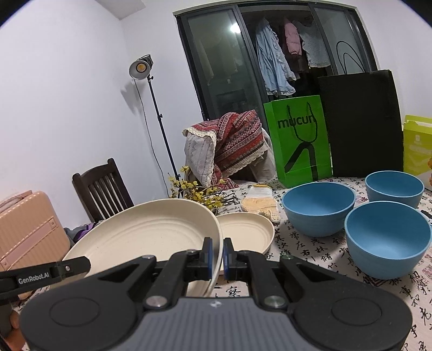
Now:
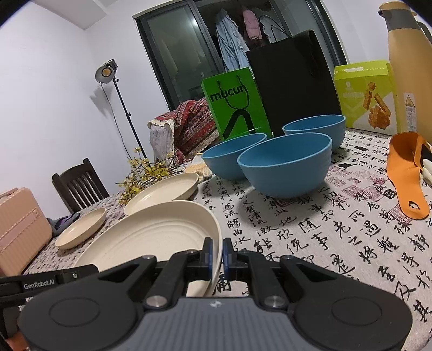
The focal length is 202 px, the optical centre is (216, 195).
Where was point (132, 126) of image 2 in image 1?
[163, 129]
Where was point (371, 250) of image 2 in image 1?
out of view
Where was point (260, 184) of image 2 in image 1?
[370, 268]
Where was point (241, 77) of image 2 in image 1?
[312, 105]
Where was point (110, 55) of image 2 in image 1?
[145, 50]
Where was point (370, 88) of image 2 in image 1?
out of view
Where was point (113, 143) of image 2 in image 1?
[140, 143]
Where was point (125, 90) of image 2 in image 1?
[158, 90]
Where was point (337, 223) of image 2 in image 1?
[422, 309]
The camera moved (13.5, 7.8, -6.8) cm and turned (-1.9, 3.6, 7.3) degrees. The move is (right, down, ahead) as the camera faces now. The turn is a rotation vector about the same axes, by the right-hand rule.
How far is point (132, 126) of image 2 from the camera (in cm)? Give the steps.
In image 1: (163, 129)
Lens distortion: too large to triangulate
Depth ≈ 170.3 cm
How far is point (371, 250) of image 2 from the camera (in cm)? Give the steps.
In image 1: out of view, so can't triangulate
Depth ≈ 15.0 cm
